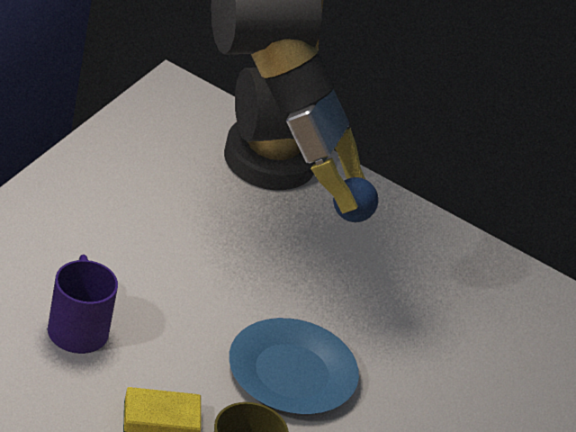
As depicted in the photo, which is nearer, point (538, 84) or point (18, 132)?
point (18, 132)

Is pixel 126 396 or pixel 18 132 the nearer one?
pixel 126 396

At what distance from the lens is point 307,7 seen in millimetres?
2395

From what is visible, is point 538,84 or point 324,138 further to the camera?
point 538,84

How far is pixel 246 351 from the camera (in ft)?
8.204

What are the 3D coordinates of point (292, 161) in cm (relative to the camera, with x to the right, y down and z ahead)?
(0.6, -7.5, 276.2)

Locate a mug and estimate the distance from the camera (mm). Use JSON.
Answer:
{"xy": [82, 306], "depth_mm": 2405}

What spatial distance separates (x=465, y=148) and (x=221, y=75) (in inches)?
20.63

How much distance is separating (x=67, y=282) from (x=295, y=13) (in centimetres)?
43.6

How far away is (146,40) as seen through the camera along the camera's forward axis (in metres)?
4.161

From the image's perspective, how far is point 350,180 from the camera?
248.7cm

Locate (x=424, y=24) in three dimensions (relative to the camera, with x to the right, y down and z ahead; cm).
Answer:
(30.0, -42.1, 439.8)

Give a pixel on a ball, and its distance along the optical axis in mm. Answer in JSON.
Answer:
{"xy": [362, 200], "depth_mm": 2472}

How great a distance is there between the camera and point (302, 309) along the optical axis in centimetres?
259.4

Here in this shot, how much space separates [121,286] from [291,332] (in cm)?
22.5

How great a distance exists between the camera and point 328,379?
2.501 m

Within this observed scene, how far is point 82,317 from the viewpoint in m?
2.417

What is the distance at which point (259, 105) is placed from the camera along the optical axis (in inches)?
105.45

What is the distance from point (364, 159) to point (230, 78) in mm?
340
